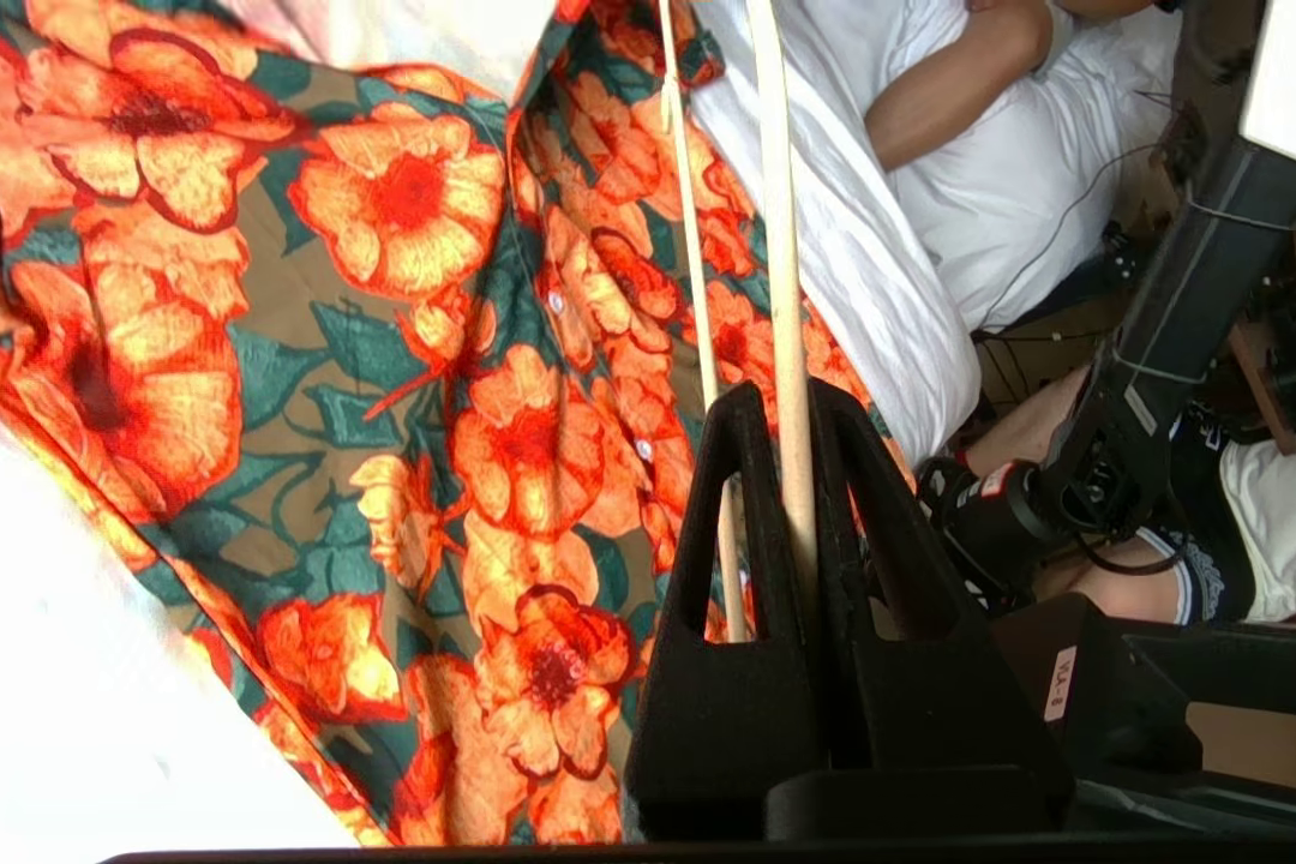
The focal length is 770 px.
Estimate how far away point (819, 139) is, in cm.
76.1
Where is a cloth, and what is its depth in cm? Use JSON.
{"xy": [321, 331], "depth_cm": 37.0}
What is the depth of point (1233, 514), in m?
1.452
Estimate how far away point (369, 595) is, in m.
0.355
